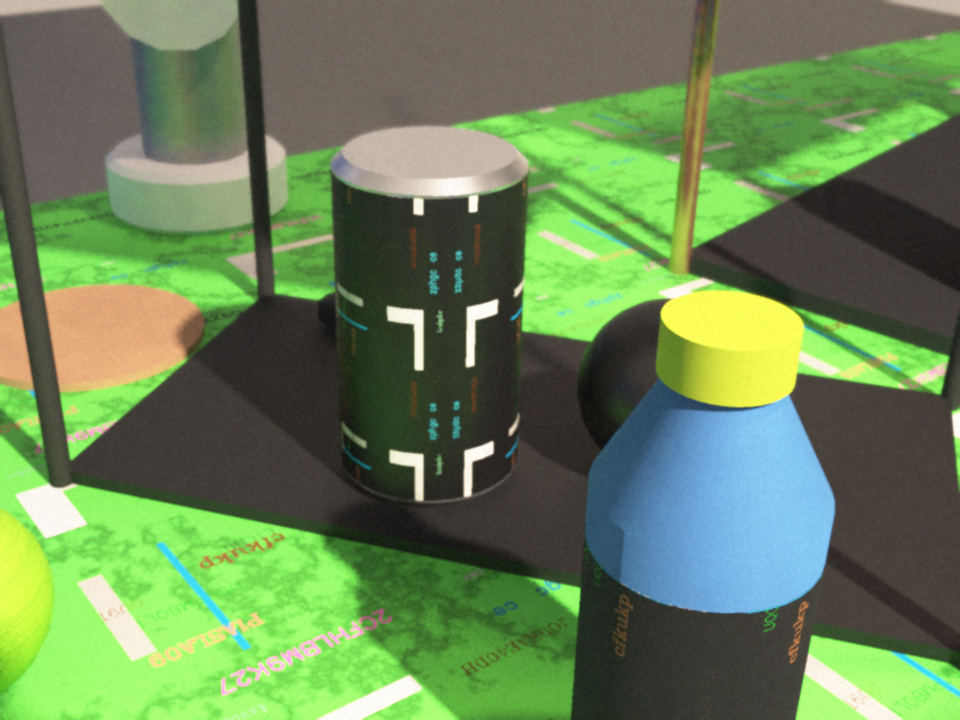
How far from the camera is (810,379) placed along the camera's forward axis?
521 millimetres

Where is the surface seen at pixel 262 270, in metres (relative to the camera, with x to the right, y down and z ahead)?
(-0.105, -0.043, 0.582)

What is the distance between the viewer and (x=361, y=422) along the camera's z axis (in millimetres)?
419

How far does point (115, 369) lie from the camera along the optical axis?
0.519 m

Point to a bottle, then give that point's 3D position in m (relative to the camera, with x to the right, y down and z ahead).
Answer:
(705, 528), at (0.047, 0.035, 0.252)

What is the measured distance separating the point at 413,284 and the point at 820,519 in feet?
0.549

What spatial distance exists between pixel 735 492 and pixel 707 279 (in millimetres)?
391

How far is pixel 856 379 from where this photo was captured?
53.4 cm

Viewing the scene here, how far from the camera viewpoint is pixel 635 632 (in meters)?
0.268

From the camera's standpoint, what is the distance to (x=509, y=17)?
468.4 centimetres

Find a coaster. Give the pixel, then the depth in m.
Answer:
(104,336), 0.547 m

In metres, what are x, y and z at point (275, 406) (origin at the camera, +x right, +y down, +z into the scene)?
(-0.084, 0.019, 0.491)

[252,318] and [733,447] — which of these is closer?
[733,447]

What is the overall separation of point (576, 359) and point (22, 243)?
0.788 feet

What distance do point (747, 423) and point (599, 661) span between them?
0.070 m

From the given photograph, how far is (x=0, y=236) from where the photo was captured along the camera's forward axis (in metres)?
0.664

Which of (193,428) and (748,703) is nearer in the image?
(748,703)

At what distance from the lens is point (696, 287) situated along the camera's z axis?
62.1 cm

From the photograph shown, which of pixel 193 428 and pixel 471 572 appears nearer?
pixel 471 572
